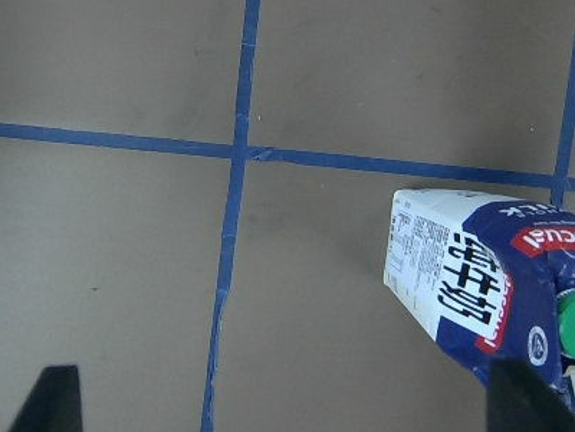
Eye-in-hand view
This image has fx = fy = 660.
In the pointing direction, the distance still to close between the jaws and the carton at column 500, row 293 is 182mm.
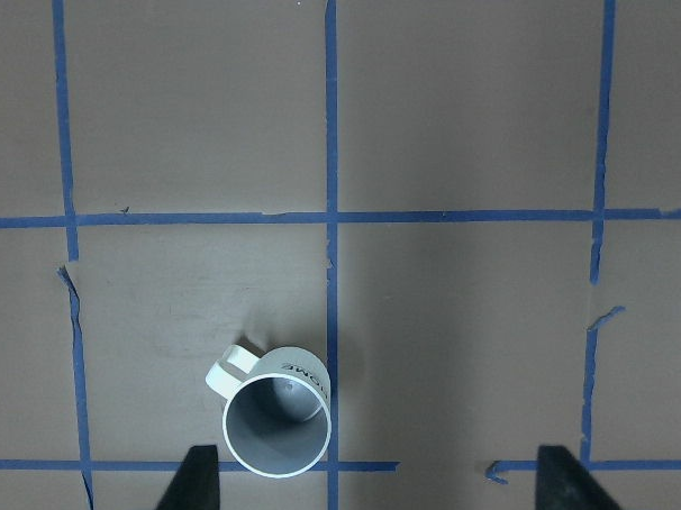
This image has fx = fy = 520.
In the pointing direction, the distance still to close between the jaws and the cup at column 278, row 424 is 312mm.
